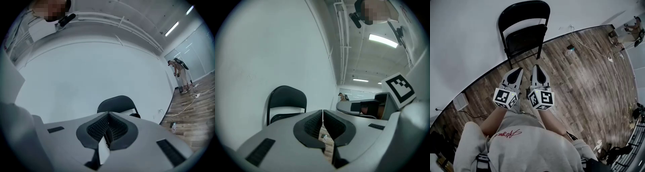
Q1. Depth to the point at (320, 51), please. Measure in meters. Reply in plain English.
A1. Its depth is about 0.88 m.

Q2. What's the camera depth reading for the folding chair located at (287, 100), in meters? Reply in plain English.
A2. Its depth is about 0.40 m.

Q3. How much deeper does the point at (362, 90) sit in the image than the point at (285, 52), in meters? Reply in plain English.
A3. Close to 3.33 m.

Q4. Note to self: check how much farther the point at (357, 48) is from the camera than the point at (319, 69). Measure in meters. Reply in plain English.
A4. About 0.86 m.

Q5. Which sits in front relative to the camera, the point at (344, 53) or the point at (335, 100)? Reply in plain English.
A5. The point at (344, 53) is closer.

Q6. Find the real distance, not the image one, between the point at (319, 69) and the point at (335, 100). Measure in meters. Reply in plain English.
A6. approx 3.59 m

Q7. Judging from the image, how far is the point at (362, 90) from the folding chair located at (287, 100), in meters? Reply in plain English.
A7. They're about 5.04 m apart.

